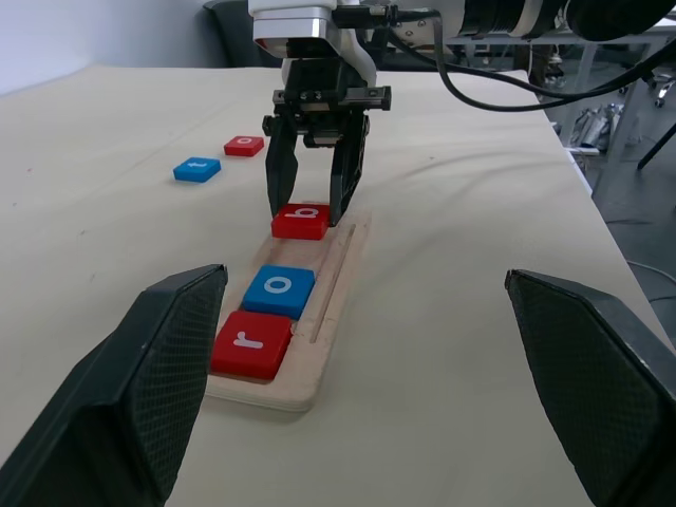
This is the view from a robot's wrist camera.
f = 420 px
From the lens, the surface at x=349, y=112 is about 269 mm away.
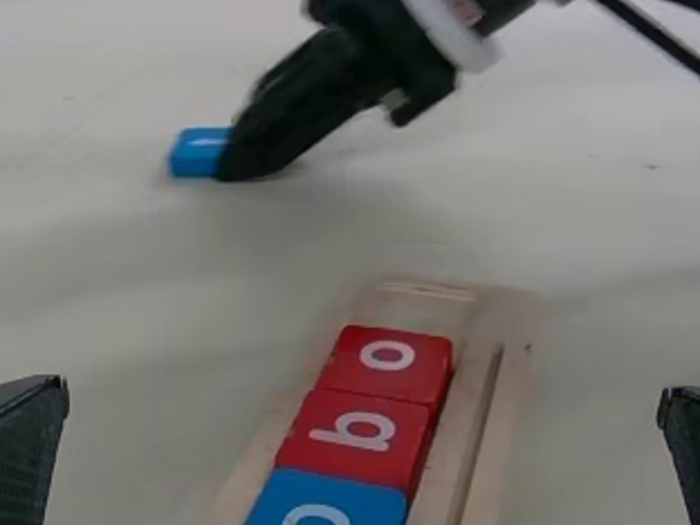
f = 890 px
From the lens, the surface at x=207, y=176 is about 390 mm away.
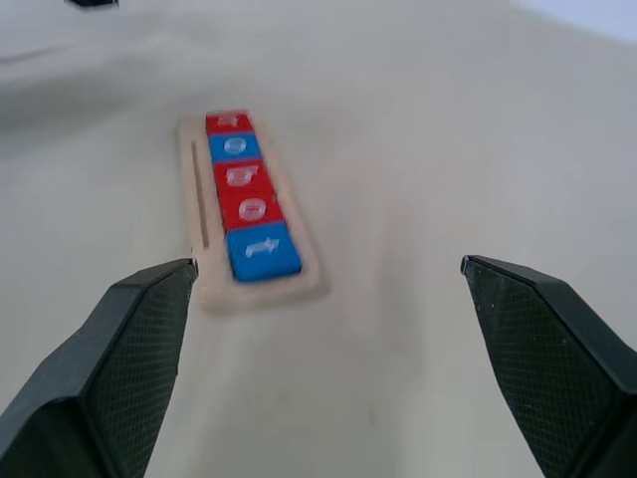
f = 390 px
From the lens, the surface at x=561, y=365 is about 65 mm away.
